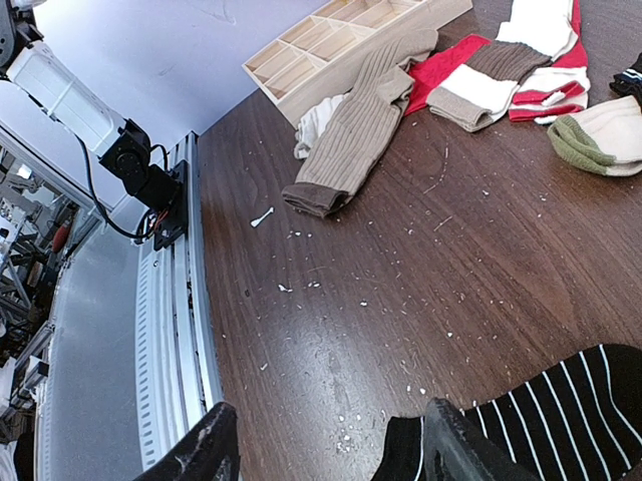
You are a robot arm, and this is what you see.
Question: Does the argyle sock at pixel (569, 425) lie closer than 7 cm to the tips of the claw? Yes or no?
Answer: No.

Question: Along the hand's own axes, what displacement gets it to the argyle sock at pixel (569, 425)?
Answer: 13.6 cm to the right, then 6.5 cm down, then 2.2 cm forward.

